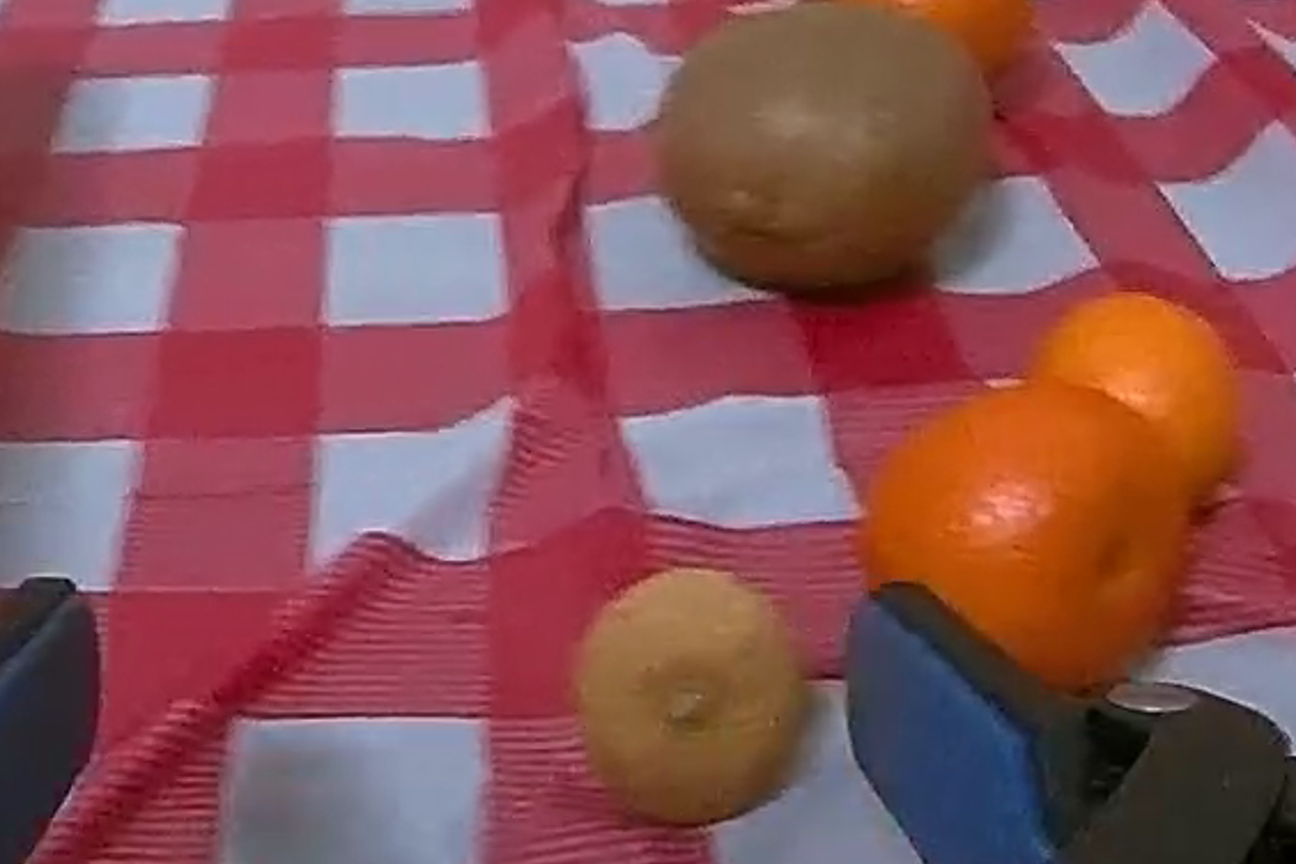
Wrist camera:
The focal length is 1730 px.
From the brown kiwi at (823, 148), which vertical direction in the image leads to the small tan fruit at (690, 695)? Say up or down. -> down
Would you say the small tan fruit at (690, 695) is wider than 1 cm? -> yes
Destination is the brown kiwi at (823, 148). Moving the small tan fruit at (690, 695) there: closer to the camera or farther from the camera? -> farther
